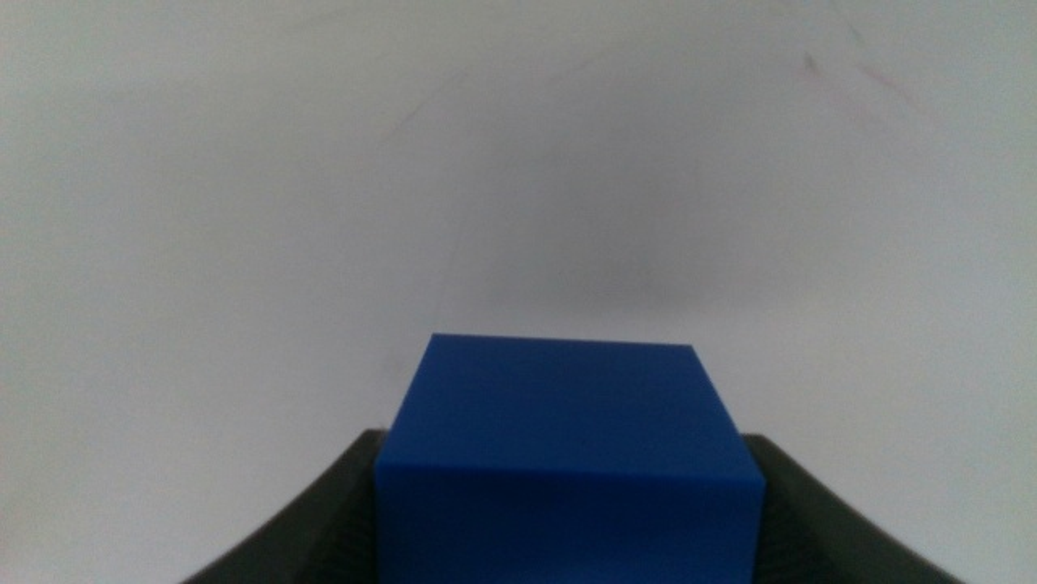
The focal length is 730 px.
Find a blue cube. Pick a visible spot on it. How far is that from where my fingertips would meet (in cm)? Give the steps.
Where the fingertips would meet: at (552, 493), depth ≈ 11.9 cm
Blue cube: at (567, 472), depth ≈ 9.7 cm
Ahead = object depth − fingertip depth = 9.7 − 11.9 = -2.2 cm
Right of the fingertips ≈ 0.1 cm
Down from the fingertips ≈ -0.9 cm
Distance = √(ahead² + right² + down²) = √((-2.2)² + 0.1² + (-0.9)²) = 2.4 cm
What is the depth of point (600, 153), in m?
0.19
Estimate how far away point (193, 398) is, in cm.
20.6
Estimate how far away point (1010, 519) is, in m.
0.20
